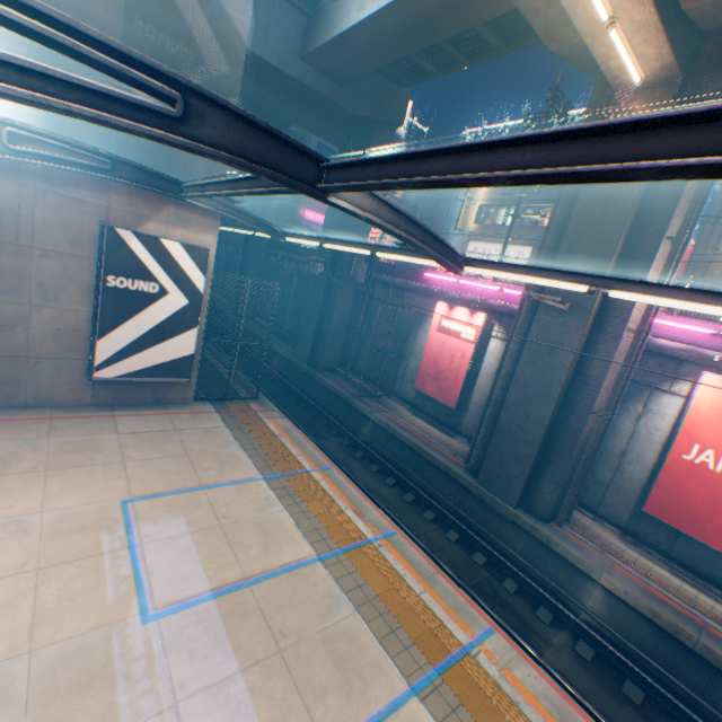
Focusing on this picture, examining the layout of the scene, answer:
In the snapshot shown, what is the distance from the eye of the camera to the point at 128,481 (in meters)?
8.49

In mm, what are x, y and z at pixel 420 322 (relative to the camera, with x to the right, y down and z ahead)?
(3061, -2011, 18656)

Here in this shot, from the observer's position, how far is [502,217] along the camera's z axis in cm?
3127

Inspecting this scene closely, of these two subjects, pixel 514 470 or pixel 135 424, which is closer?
pixel 135 424

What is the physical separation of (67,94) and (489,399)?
43.6ft

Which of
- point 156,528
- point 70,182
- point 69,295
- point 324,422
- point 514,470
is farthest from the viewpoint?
point 324,422

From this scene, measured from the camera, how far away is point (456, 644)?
6.52m

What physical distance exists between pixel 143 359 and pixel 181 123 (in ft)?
30.8

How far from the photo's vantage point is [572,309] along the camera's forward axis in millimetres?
10609

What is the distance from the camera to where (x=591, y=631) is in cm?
873

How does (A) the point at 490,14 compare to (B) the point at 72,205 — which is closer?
(B) the point at 72,205

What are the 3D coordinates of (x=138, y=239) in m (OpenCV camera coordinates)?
(-6.16, -3.35, 9.98)

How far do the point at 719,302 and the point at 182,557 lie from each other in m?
8.99

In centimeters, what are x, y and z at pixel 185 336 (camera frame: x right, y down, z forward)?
(-561, -78, 1155)

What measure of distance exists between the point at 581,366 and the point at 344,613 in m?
9.13

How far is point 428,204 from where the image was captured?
4972cm

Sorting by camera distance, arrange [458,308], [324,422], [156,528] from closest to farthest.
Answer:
[156,528] → [458,308] → [324,422]

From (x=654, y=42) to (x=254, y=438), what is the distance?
1450 centimetres

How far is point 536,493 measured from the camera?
11.5m

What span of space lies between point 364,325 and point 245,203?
57.2 ft

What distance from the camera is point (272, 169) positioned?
398cm

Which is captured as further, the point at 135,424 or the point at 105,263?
the point at 135,424

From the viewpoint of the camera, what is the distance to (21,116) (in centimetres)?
856
